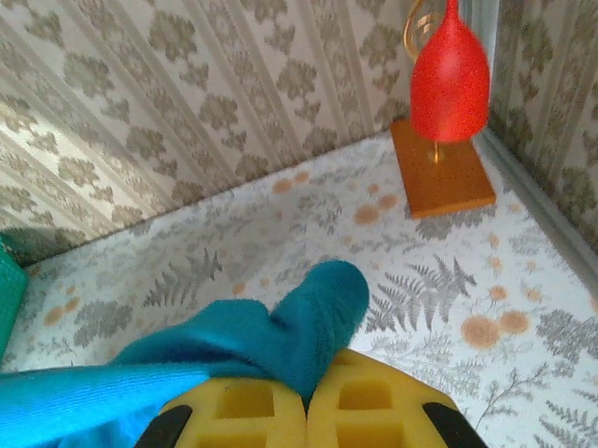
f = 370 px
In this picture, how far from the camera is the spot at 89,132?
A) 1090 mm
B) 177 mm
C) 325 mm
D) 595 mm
D
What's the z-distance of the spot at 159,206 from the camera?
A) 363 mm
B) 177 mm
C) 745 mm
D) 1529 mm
C
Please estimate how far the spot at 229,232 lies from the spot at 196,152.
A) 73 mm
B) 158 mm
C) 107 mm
B
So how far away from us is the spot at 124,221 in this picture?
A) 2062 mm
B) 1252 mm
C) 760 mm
C
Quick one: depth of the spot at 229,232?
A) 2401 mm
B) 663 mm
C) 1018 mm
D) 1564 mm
B
